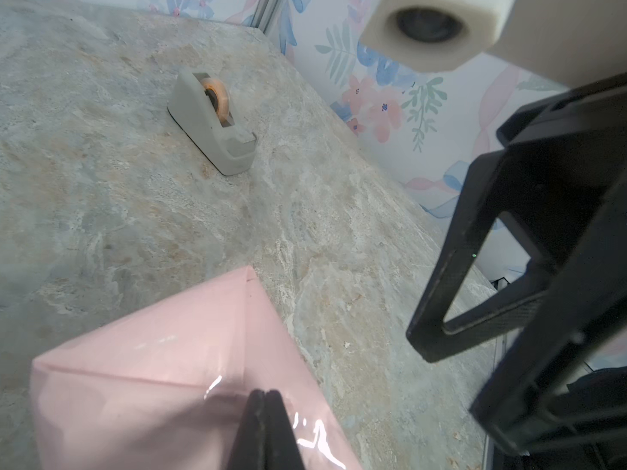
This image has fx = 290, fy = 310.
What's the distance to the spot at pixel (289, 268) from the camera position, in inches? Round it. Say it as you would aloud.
Thirteen inches

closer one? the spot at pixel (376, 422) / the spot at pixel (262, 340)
The spot at pixel (262, 340)

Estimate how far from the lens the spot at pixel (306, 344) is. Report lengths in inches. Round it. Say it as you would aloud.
Eleven inches

